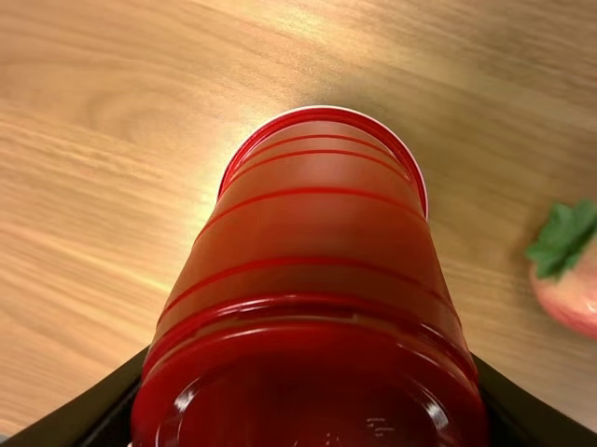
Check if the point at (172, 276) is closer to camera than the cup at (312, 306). no
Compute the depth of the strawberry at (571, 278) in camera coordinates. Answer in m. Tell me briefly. From the viewpoint of this photo, the strawberry at (571, 278) is 0.149 meters away.
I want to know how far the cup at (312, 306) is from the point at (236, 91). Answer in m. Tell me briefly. The distance of the cup at (312, 306) from the point at (236, 91) is about 0.150 meters.
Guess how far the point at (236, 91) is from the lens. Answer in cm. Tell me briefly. The range from the camera to the point at (236, 91) is 18.4 centimeters.
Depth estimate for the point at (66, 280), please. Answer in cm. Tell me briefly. The range from the camera to the point at (66, 280) is 23.3 centimeters.
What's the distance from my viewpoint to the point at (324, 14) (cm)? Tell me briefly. Relative to the camera, the point at (324, 14) sits at a depth of 16.9 centimeters.
